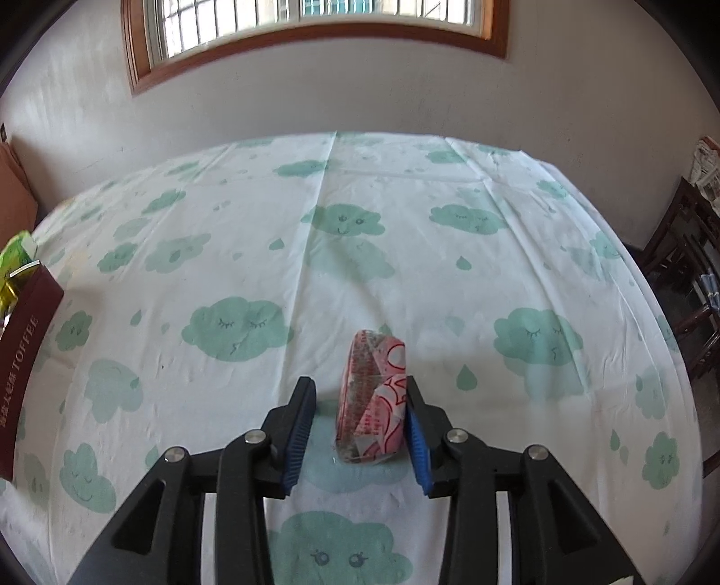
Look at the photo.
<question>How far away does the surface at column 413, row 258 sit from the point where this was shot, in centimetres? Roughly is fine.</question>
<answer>19 centimeters</answer>
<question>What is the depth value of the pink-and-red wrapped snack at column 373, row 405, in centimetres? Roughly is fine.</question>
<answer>9 centimeters</answer>
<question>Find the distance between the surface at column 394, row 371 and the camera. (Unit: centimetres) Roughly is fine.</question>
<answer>10 centimeters</answer>
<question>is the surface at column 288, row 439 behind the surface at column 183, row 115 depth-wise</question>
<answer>no</answer>
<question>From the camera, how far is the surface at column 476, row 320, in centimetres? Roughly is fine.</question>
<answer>15 centimeters</answer>
